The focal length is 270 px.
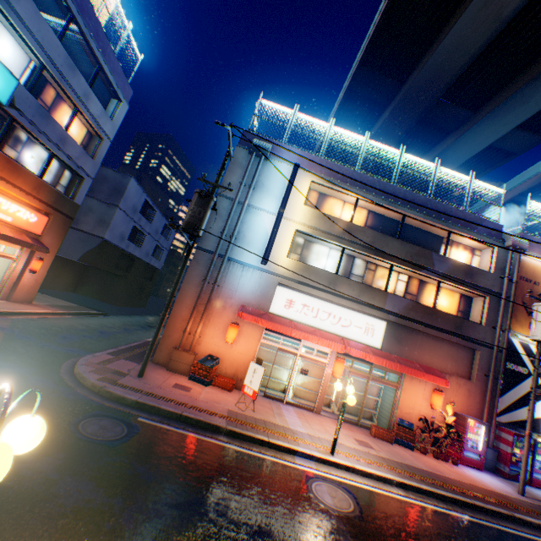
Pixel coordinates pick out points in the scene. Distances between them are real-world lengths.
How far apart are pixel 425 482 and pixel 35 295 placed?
21.7 m

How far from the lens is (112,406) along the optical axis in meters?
7.55

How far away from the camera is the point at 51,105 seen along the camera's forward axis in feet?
46.7

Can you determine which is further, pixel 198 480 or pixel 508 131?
pixel 508 131

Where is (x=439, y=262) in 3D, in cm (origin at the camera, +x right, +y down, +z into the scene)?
(927, -44, 1480)

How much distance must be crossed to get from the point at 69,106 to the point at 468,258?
81.2 ft

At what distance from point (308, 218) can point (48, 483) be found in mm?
12997

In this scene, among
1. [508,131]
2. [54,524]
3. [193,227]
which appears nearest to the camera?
[54,524]

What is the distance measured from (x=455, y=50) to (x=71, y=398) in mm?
27642

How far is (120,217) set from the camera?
24156mm

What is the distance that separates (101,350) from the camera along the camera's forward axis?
488 inches

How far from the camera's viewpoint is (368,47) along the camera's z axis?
21.1 meters

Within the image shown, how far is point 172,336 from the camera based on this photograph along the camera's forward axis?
12648mm

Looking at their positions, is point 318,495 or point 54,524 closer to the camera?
point 54,524

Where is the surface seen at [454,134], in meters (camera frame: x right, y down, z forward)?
(17.18, -12.68, 25.28)

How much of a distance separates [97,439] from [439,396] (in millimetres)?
13868

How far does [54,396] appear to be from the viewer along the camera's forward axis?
710cm

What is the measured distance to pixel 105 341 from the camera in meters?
14.2

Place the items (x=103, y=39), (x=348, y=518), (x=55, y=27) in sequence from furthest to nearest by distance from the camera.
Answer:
(x=103, y=39)
(x=55, y=27)
(x=348, y=518)

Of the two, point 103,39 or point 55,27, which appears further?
point 103,39

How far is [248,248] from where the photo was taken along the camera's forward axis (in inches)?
540

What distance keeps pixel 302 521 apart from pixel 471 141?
30.7m

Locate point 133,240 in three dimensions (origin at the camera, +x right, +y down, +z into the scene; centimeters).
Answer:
(-1504, -328, 2961)
